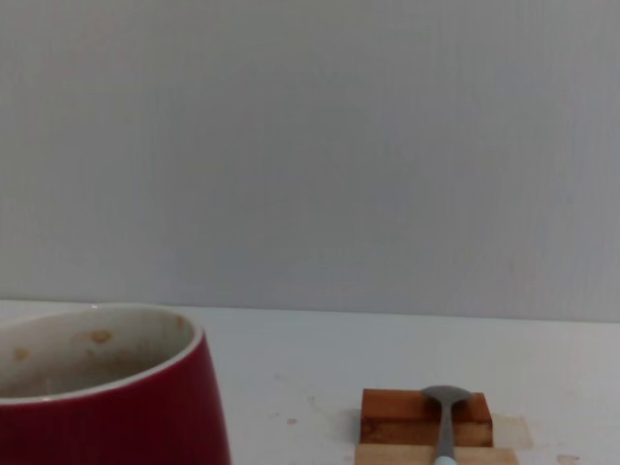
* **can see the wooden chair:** nope
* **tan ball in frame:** nope
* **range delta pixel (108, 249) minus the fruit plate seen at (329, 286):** not in frame
* **the grey wall seen at (310, 145) range from camera:** 0.43 meters
* **red cup pixel:** (108, 397)
